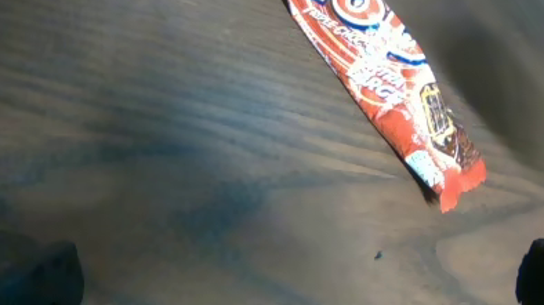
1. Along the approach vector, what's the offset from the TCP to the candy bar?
14.9 centimetres along the approach axis.
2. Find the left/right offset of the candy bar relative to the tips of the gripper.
Just about 4.6 centimetres right.
